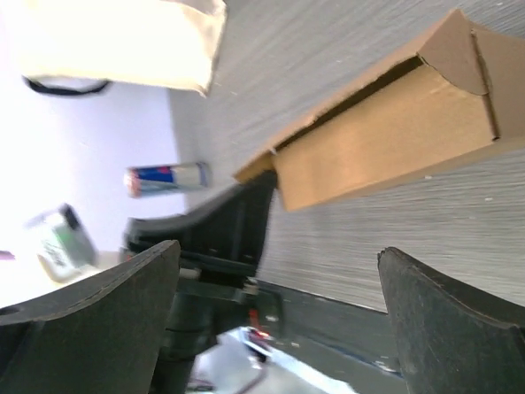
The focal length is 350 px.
The forward distance from the fingertips along the approach axis to the box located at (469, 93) is 5.5 cm.
The lateral correction needed for the box is to the right.
